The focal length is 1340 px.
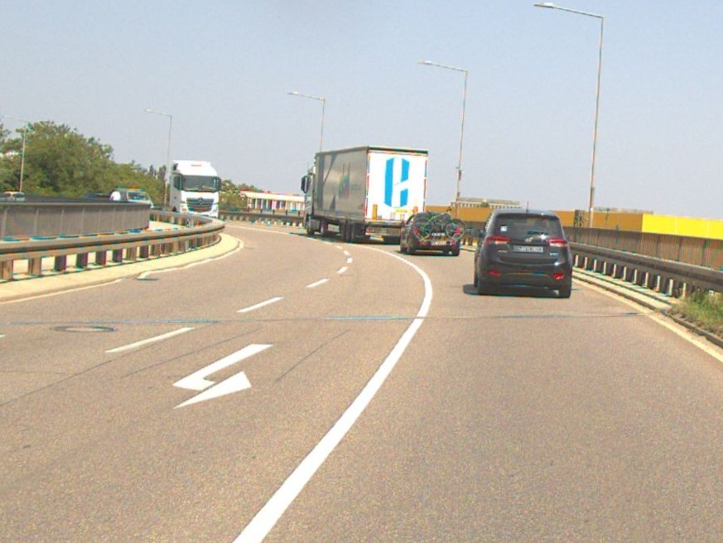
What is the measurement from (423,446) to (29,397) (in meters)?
3.71

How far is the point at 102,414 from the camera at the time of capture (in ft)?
34.3

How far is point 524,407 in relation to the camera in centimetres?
1078

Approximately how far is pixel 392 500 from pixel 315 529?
2.50 ft

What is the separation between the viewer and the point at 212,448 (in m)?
8.92

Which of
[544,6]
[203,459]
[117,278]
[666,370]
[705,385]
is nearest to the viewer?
[203,459]

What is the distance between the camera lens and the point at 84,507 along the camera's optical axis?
282 inches

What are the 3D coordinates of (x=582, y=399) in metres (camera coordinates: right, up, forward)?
(1.86, -1.03, 11.22)

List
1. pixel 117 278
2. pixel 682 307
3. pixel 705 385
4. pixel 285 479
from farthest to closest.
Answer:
pixel 117 278
pixel 682 307
pixel 705 385
pixel 285 479

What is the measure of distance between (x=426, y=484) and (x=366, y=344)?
815cm

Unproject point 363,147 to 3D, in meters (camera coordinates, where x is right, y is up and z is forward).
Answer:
(0.07, 5.09, 58.00)

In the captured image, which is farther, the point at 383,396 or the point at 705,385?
the point at 705,385

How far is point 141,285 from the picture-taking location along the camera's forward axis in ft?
86.0

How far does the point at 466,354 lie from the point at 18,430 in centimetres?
633

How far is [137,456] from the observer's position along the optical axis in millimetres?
8610

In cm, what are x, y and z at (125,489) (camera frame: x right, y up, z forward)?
(-128, -114, 764)

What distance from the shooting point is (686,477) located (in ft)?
26.0

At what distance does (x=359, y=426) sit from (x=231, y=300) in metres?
12.7

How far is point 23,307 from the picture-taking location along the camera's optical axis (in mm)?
20252

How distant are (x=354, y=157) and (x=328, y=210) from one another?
23.6 ft

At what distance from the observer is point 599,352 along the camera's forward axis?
50.0 feet

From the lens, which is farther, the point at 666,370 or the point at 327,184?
the point at 327,184
